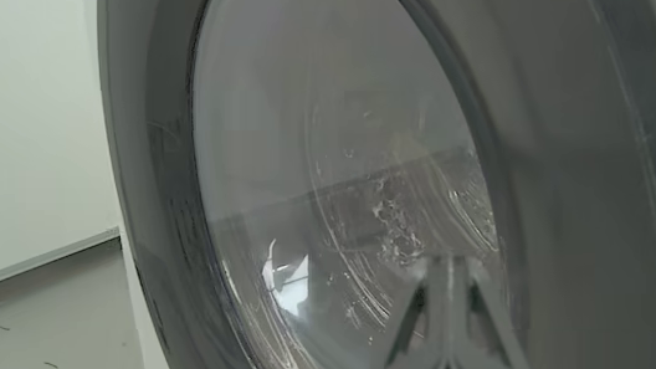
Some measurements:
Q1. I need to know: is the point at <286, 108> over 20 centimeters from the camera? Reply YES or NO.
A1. YES

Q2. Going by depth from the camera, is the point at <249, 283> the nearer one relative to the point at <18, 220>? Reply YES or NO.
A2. YES

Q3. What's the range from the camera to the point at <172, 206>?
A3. 45.0 centimeters

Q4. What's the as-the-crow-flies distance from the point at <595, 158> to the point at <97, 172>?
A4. 110.8 centimeters

